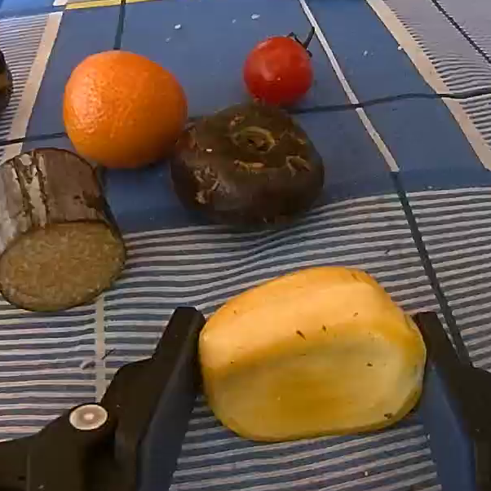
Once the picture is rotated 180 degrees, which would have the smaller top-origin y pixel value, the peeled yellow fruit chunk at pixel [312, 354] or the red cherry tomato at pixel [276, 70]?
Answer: the peeled yellow fruit chunk
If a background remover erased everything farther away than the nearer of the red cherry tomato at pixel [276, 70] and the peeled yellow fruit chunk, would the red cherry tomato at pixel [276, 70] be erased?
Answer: yes
